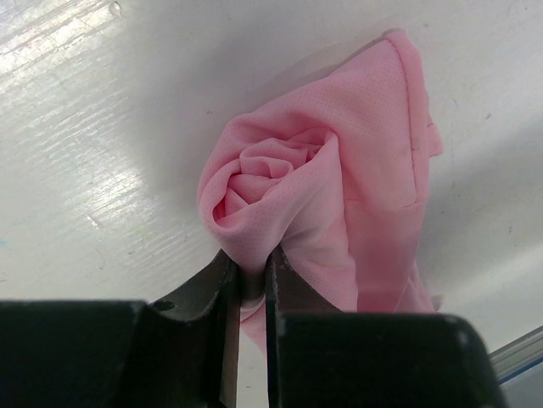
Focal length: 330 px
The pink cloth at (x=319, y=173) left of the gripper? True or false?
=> false
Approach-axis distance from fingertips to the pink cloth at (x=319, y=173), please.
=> roughly 0.8cm
